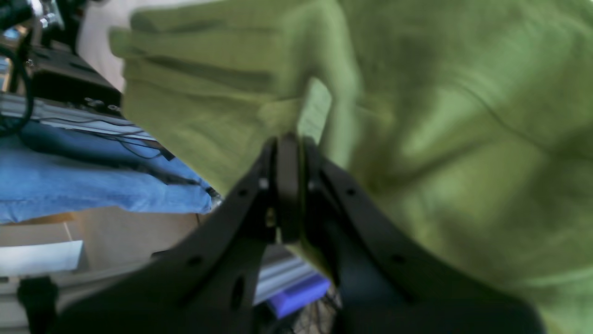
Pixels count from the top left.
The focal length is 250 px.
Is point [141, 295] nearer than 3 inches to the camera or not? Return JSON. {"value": true}
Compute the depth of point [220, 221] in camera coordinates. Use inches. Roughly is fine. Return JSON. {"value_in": 3}
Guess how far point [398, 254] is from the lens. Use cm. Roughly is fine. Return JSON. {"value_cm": 6}
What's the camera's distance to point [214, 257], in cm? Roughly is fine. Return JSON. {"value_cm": 6}
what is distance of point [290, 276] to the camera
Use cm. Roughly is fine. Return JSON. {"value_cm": 36}
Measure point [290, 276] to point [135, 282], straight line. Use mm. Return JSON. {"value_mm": 330}
